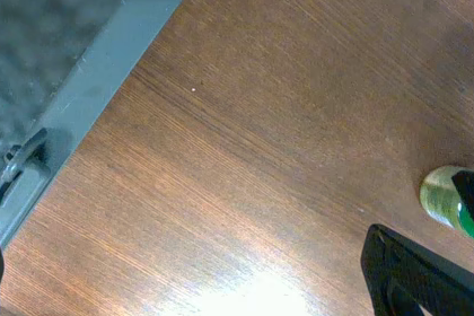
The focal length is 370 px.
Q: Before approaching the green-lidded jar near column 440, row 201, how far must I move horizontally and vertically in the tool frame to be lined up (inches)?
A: Right by 11.0 inches; down by 7.3 inches.
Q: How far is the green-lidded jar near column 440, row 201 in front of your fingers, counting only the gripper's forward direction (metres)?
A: Roughly 0.246 metres.
